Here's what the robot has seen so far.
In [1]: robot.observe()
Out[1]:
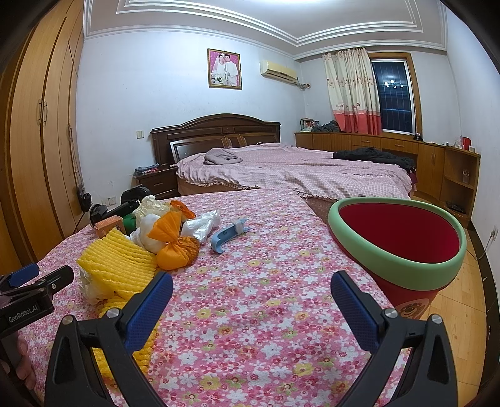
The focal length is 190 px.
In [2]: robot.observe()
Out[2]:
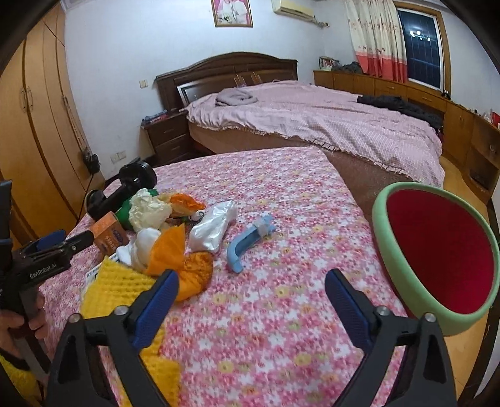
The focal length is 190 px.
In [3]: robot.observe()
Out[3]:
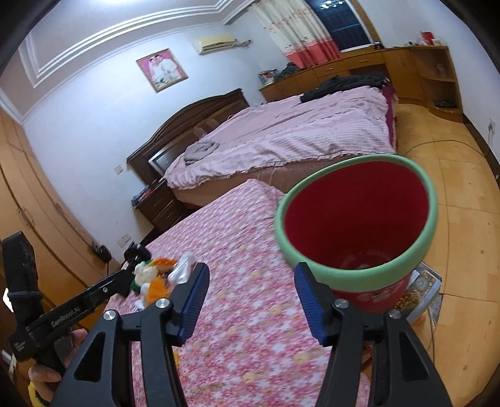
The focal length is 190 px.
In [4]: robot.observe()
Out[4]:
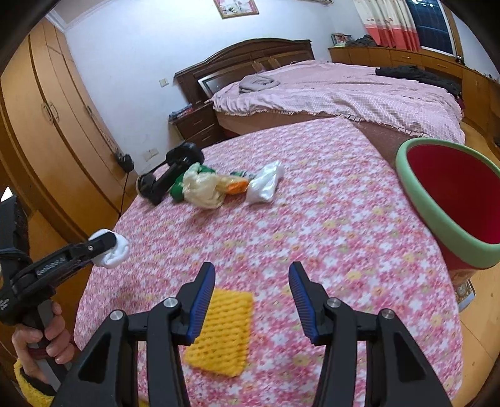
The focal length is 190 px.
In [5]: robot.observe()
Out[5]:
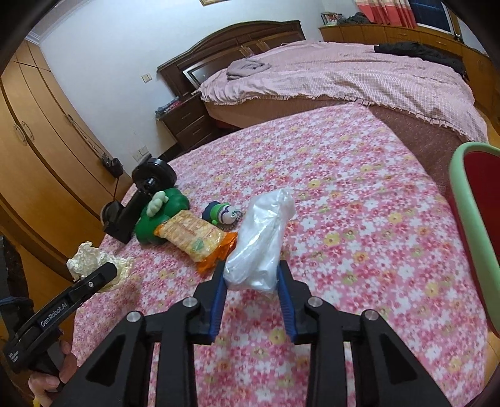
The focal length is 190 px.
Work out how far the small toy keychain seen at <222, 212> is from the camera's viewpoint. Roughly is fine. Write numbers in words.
nineteen centimetres
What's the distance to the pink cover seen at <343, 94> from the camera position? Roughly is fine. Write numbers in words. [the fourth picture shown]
sixty-six centimetres
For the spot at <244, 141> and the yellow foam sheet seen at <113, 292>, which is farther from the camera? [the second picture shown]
the spot at <244, 141>
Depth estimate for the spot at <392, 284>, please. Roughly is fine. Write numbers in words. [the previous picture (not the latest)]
thirteen centimetres
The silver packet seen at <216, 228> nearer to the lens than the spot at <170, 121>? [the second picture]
yes
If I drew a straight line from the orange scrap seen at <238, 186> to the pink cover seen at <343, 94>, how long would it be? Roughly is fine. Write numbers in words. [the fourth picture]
seventy-eight centimetres
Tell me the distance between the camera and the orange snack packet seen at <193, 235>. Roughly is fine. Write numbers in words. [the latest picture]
eighteen centimetres
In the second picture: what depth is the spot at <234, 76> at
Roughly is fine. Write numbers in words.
one hundred eighty-five centimetres
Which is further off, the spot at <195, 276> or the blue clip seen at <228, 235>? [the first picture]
the blue clip seen at <228, 235>
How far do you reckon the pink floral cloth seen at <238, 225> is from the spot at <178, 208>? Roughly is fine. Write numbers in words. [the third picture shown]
one hundred seventy-seven centimetres
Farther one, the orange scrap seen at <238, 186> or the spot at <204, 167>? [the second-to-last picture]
the spot at <204, 167>
